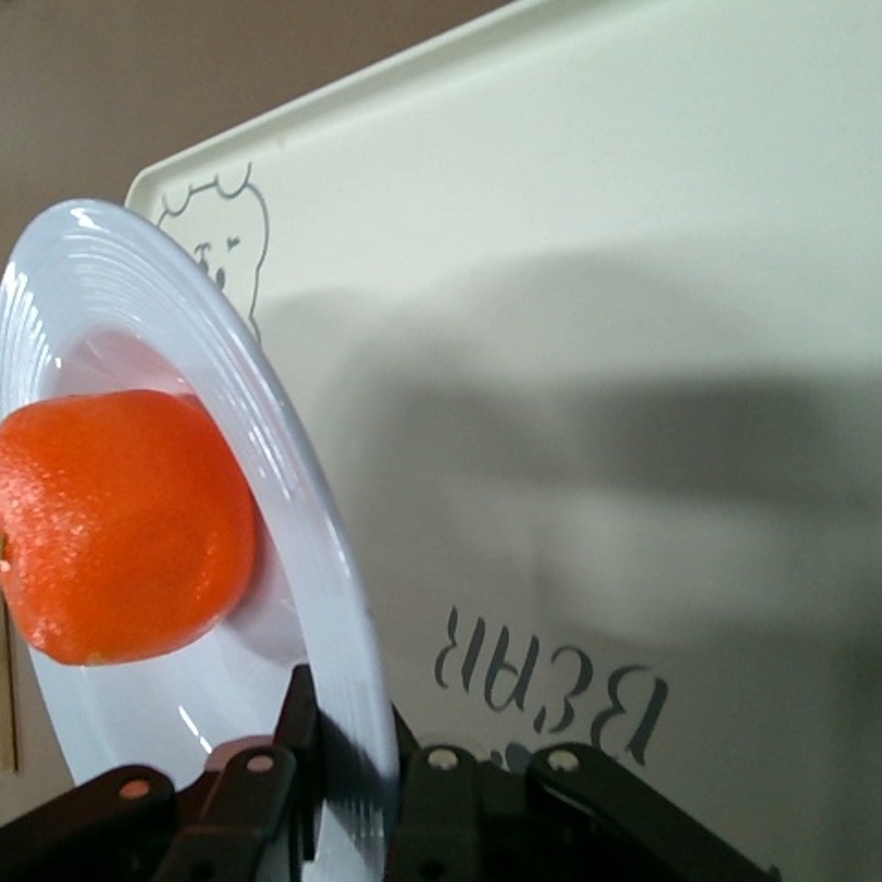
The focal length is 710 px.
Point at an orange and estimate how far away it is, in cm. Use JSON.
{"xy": [116, 522], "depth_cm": 16.4}
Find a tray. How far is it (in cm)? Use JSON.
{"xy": [684, 350], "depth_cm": 17.8}
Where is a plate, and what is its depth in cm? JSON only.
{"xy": [195, 377], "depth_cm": 13.6}
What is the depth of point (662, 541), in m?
0.185
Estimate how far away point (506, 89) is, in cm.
21.4
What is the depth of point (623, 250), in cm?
18.9
